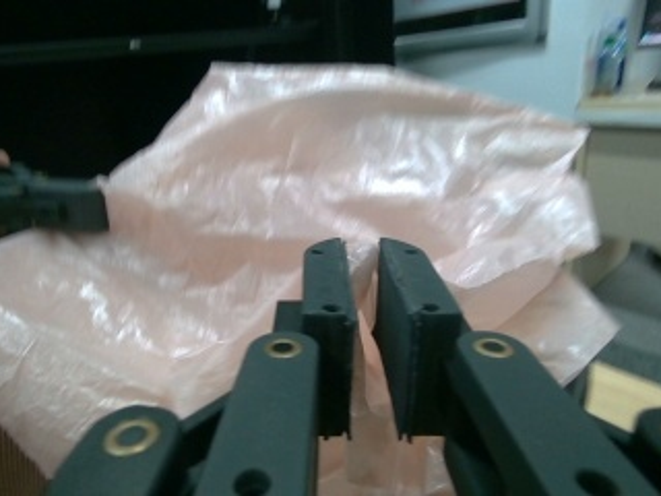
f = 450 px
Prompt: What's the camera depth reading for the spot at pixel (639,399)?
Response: 0.46m.

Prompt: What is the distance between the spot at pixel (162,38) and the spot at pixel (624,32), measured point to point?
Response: 1.37m.

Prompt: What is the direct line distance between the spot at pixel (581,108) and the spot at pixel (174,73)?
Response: 1.24m.

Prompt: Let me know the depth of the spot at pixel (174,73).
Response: 1.37m.

